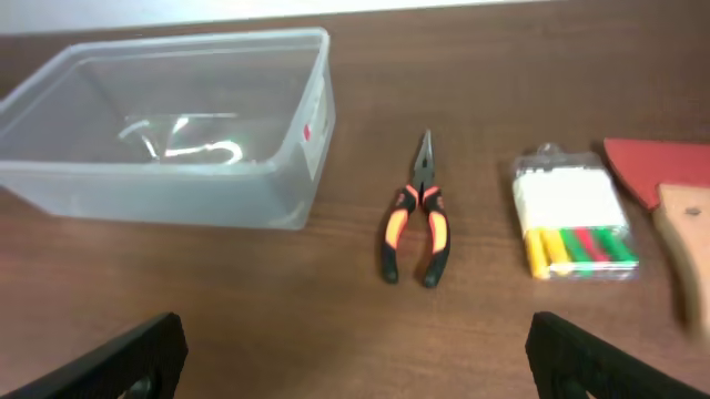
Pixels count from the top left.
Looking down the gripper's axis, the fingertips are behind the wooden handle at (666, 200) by 184 millimetres.
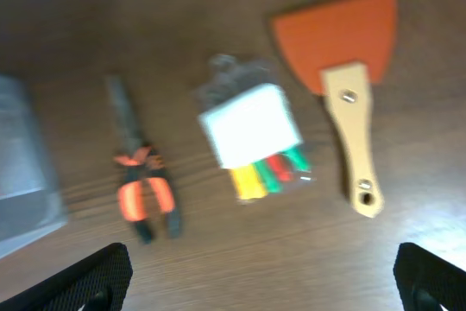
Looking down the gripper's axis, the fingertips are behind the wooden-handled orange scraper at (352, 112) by 155 millimetres.
